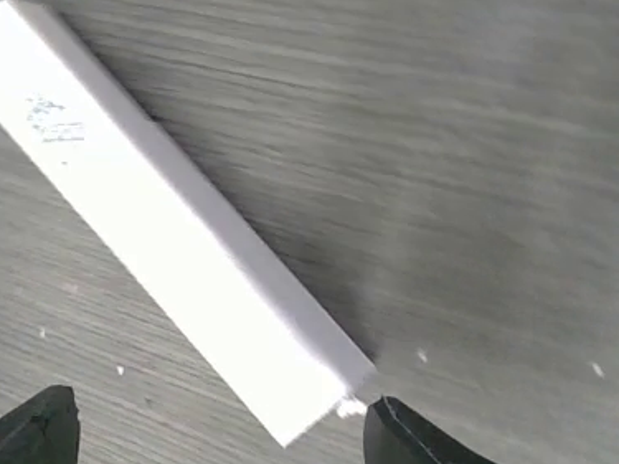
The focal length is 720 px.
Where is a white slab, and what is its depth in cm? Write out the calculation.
Pixel: (284, 355)
Opposite edges: (113, 252), (201, 174)
Size in pixels = sqrt((201 - 113)^2 + (252 - 174)^2) = 118 px
Real size: about 3.4 cm
Depth = focal length * real size / size in pixels = 720 * 3.4 / 118 = 20.7 cm
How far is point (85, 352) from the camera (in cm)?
25.6
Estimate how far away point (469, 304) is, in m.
0.19
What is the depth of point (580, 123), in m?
0.17
